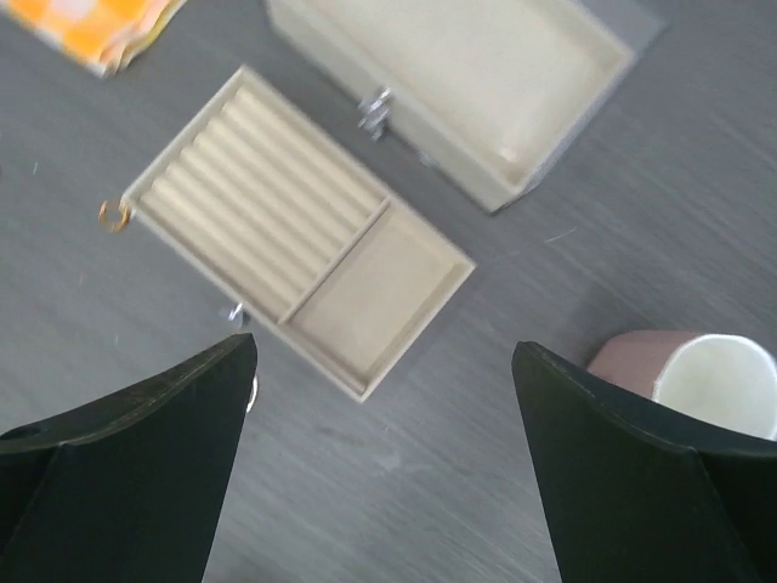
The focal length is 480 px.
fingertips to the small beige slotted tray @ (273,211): 23.8 cm
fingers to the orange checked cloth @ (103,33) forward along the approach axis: 29.2 cm
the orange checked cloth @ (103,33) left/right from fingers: 21.4 cm left
